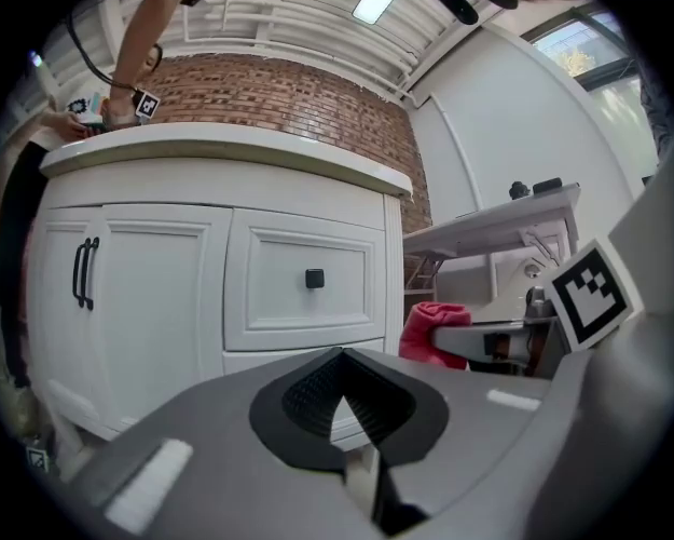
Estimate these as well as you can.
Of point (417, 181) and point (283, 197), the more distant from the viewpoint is point (417, 181).
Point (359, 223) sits 31.4 cm from the camera.
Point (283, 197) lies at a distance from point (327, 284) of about 17.1 cm.
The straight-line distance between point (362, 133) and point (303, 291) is 127.5 cm.
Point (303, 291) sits 26.3 cm from the camera.
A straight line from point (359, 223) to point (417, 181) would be 121.6 cm long.
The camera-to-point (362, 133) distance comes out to 97.0 cm.
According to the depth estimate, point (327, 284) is 28.0 cm from the camera.
